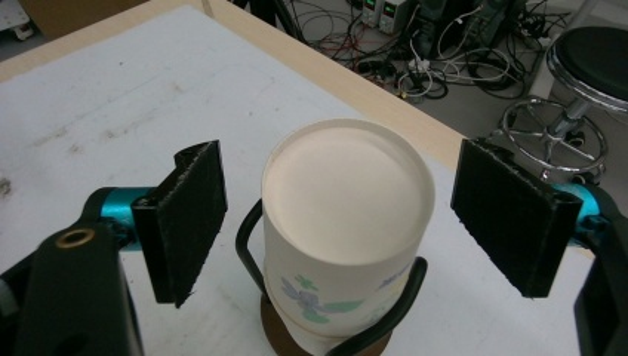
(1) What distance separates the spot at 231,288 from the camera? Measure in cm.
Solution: 27.0 cm.
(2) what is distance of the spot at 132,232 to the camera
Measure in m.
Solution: 0.079 m.
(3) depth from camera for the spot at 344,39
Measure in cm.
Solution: 166.2 cm.
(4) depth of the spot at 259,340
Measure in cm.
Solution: 24.8 cm.
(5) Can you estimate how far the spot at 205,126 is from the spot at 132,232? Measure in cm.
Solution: 31.5 cm.
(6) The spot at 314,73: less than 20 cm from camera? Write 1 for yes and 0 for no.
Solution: 0
